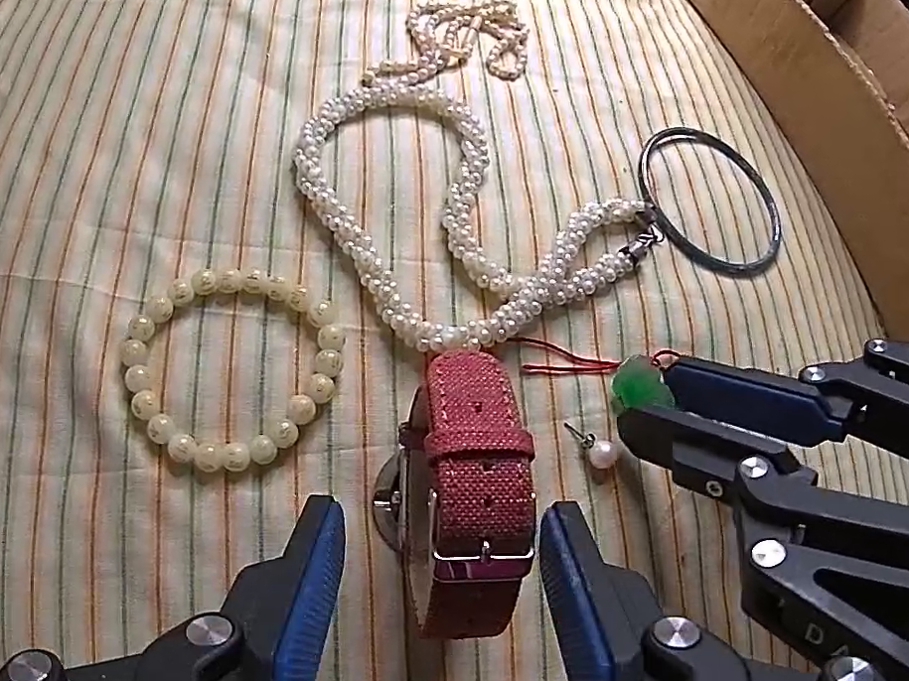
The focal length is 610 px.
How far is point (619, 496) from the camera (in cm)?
17.3
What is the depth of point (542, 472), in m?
0.170
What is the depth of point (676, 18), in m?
0.272
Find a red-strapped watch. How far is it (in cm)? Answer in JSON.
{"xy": [459, 493], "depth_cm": 10.7}
